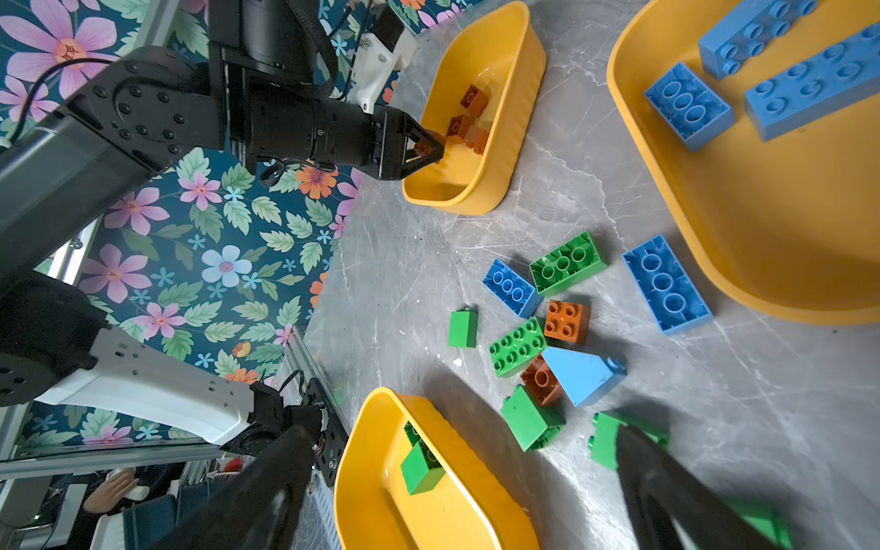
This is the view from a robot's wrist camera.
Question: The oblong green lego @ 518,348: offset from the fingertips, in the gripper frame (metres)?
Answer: 0.06 metres to the right, then 0.11 metres down, then 0.17 metres forward

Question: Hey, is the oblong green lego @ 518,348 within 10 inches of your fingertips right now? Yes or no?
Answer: yes

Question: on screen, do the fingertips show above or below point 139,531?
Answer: above

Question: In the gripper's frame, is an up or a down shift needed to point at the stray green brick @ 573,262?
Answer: down

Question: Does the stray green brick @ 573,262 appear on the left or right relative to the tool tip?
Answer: right

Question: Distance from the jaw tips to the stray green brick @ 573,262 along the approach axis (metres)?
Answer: 0.19 metres

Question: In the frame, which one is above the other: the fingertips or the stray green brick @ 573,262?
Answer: the stray green brick @ 573,262

